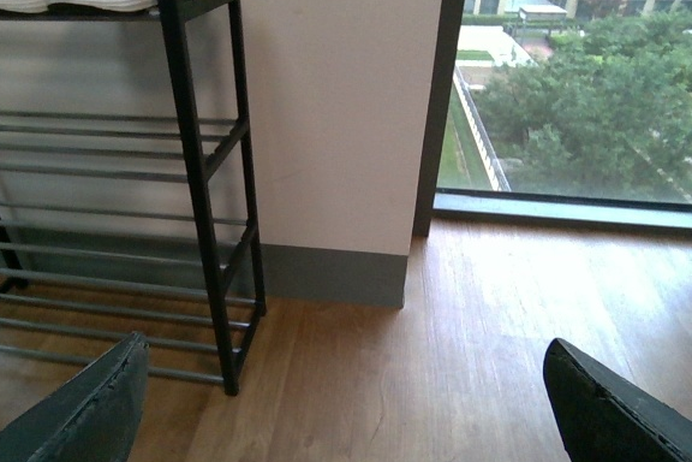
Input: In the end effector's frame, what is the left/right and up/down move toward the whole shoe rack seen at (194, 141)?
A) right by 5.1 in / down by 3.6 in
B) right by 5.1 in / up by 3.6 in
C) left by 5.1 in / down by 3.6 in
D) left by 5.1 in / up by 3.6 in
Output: C) left by 5.1 in / down by 3.6 in
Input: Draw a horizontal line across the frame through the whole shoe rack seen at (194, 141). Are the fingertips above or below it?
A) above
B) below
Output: B) below
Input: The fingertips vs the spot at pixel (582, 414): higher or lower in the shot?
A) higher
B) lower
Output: A) higher
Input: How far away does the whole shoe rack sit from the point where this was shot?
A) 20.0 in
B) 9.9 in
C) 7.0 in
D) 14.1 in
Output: A) 20.0 in
